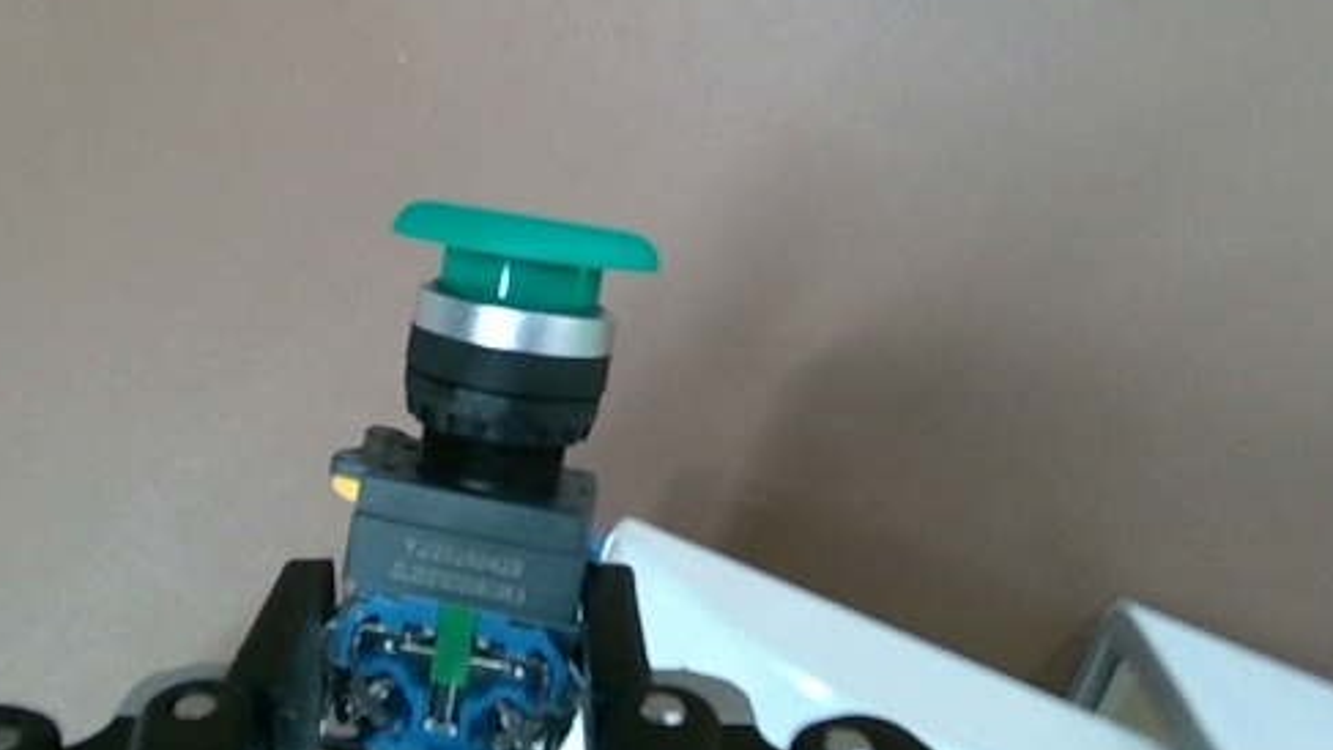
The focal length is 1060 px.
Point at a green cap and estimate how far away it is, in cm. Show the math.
Position in the image: (529, 264)
Edges: (517, 305), (531, 216)
Span in pixels = √((531 - 517)² + (305 - 216)²) = 90 px
True span ≈ 1.2 cm
Distance = focal length × true span / span in pixels = 1060 × 1.2 / 90 = 14.1 cm
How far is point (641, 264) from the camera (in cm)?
14.9
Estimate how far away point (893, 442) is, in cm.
39.2
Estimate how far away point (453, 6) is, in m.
0.409
